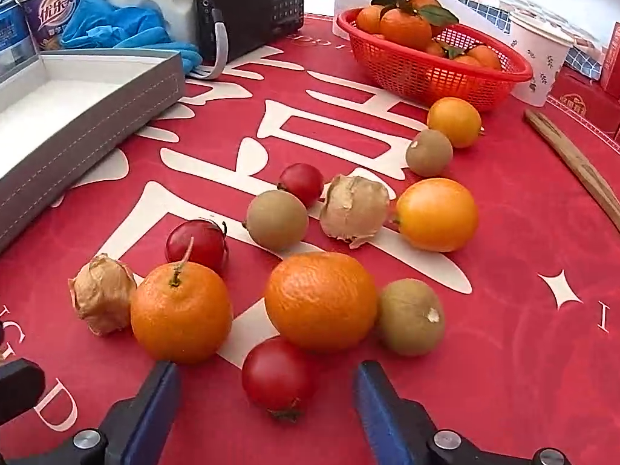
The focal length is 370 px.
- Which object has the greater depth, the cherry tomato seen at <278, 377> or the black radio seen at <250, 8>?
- Probably the black radio.
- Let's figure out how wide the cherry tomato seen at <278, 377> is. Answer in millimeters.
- About 24 millimetres, judging by the image.
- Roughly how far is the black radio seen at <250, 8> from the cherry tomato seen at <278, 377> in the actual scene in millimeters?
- Somewhere around 326 millimetres.
